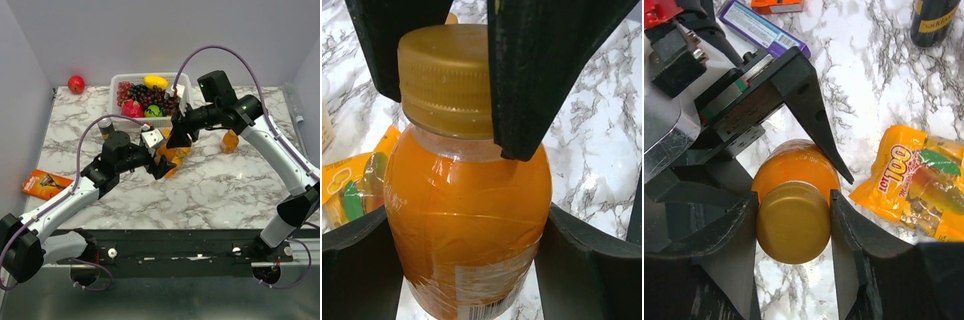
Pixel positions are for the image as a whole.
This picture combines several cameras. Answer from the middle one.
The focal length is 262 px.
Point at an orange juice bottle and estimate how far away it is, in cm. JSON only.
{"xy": [467, 219], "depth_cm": 7.5}
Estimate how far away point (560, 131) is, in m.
0.426
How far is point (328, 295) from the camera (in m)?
0.065
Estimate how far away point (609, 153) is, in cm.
40.9
